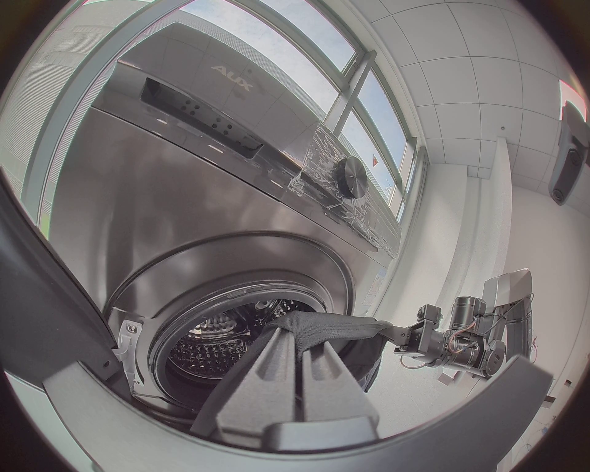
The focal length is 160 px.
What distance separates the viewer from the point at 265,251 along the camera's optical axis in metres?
0.18

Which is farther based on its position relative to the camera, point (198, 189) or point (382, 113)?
point (382, 113)

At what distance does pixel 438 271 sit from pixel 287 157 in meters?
2.39

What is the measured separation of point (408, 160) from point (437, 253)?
134.6 cm

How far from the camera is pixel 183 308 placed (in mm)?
140

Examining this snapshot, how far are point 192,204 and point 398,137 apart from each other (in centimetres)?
248.6

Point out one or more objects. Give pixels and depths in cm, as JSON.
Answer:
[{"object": "dial", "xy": [355, 178], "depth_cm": 20.3}]

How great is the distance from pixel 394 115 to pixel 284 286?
2370mm

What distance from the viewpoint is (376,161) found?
154.2 centimetres

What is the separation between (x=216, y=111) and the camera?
0.10m

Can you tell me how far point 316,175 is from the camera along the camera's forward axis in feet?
0.58

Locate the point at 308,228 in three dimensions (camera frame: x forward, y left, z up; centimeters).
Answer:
(19.9, -1.8, 0.8)

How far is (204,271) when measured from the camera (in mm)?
148

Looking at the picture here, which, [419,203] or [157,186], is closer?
[157,186]

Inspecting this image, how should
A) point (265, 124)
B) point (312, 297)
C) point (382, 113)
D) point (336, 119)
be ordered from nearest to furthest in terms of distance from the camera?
1. point (265, 124)
2. point (312, 297)
3. point (336, 119)
4. point (382, 113)

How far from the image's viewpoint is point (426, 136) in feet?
5.48

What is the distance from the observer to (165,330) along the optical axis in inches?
5.08

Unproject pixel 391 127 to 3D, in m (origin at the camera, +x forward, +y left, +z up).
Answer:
(1.510, -1.163, 1.304)
